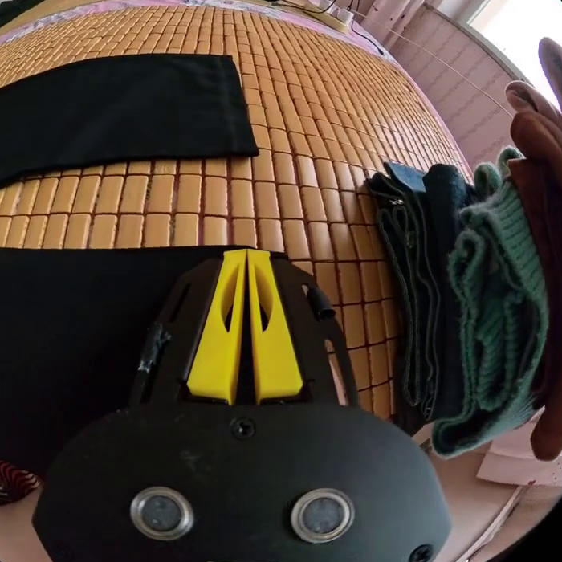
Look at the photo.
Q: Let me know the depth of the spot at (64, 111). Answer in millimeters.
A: 125
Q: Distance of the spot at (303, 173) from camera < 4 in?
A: no
